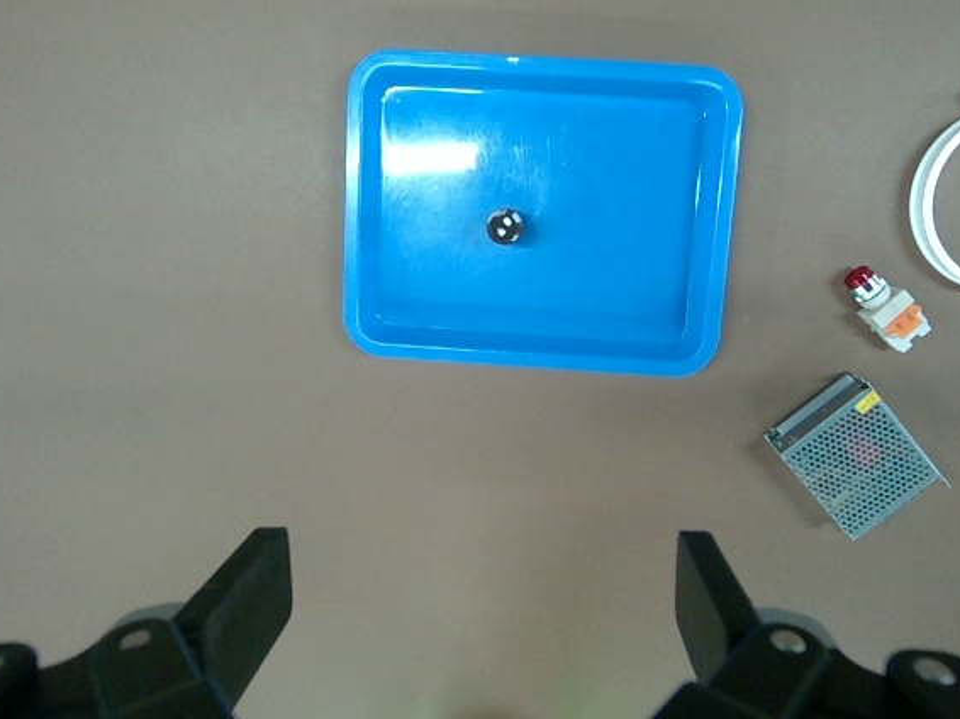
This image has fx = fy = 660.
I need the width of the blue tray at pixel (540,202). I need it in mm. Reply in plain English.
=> The physical width of the blue tray at pixel (540,202) comes out to 332 millimeters.
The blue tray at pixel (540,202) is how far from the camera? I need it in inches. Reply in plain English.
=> The blue tray at pixel (540,202) sits 23.3 inches from the camera.
